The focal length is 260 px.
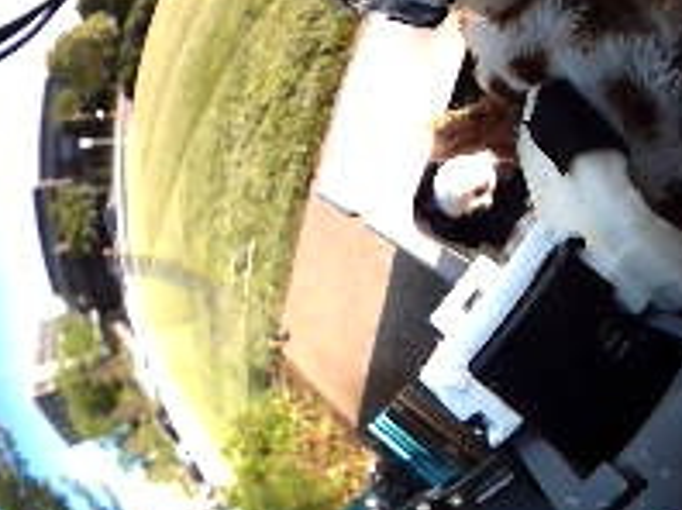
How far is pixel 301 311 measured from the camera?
5.837 ft

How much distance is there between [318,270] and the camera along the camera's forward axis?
1.570 m

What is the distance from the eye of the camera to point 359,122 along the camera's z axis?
20.99 inches

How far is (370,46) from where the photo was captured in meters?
0.474
